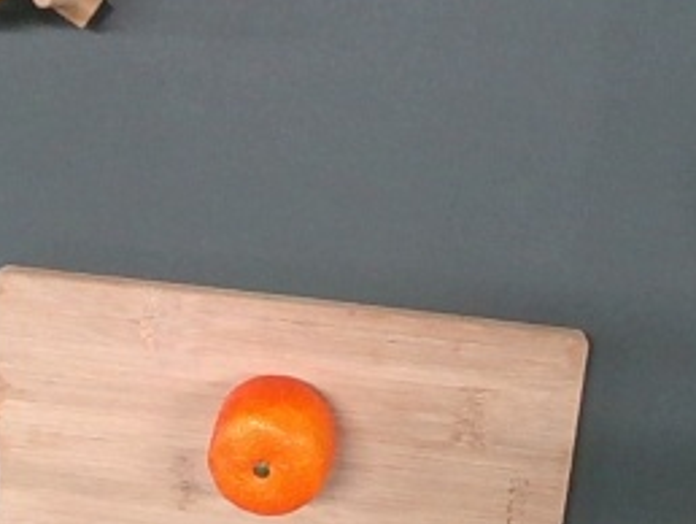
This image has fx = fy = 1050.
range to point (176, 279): 587 mm.
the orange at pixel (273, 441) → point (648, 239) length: 226 mm.
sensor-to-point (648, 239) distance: 562 mm.
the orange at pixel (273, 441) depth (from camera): 531 mm.
